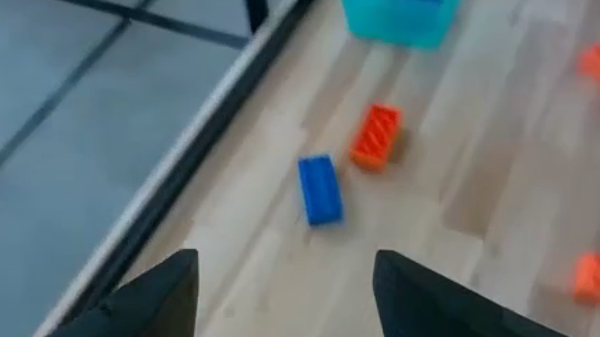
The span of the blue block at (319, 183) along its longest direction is 64 mm.
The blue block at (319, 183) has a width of 31 mm.
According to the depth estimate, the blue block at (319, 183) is 408 mm from the camera.
